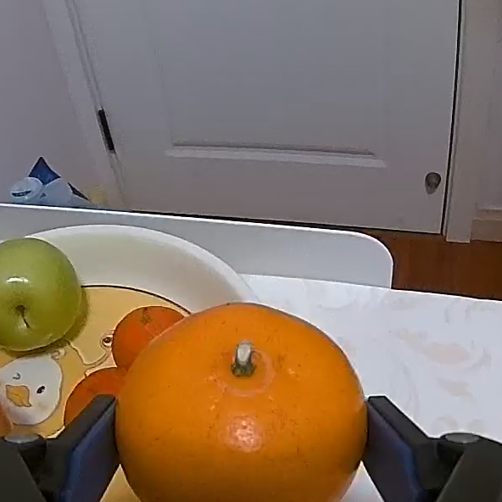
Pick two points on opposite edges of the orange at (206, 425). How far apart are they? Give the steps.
Real size ≈ 5.0 cm
Opposite edges: (116, 425), (365, 425)
Size in pixels = 365 - 116 = 249 px
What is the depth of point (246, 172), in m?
1.402
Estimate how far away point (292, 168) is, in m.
1.366
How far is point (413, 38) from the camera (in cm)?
107.1
